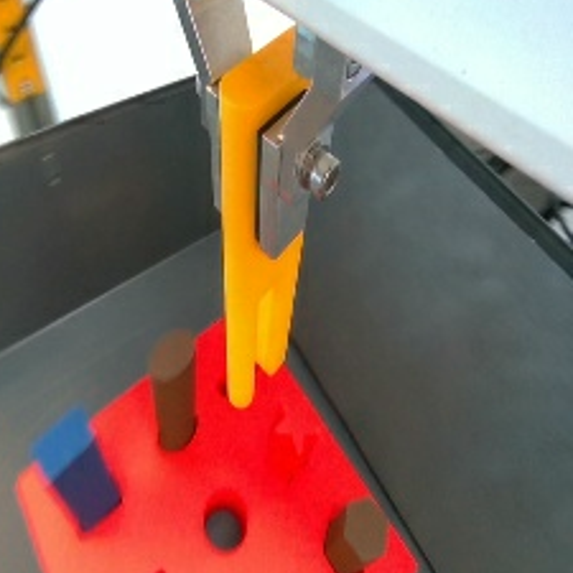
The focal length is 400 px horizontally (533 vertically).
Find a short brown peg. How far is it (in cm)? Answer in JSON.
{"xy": [357, 538], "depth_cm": 26.7}
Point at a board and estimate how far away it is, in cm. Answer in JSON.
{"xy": [304, 485], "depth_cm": 33.0}
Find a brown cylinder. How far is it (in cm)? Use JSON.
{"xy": [171, 390], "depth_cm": 26.4}
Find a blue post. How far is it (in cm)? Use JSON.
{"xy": [80, 469], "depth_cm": 23.8}
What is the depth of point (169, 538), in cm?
30.2
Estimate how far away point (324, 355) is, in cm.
42.1
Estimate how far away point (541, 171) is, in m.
0.064
